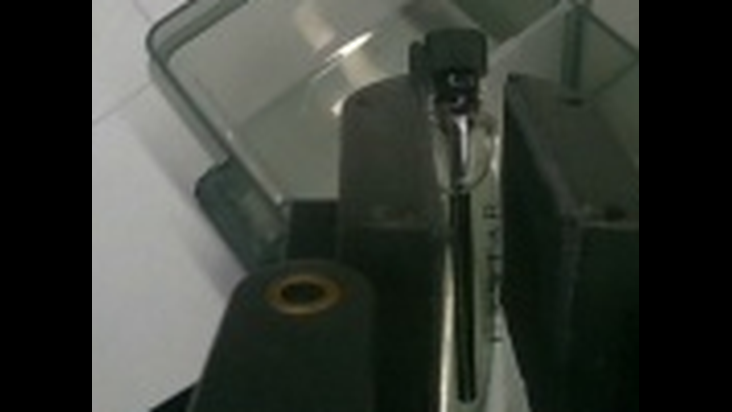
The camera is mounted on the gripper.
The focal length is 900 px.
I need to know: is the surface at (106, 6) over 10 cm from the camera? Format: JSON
{"result": true}
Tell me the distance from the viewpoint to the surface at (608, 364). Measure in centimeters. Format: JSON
{"result_cm": 7.5}
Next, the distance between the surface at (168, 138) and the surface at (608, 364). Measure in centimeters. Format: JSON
{"result_cm": 14.9}
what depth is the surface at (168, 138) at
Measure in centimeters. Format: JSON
{"result_cm": 20.6}
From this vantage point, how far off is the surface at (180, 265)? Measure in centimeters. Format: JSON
{"result_cm": 19.2}
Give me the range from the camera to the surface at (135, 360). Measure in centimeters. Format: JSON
{"result_cm": 18.5}
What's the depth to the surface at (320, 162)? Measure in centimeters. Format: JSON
{"result_cm": 19.6}
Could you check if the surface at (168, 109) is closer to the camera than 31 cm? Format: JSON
{"result": true}
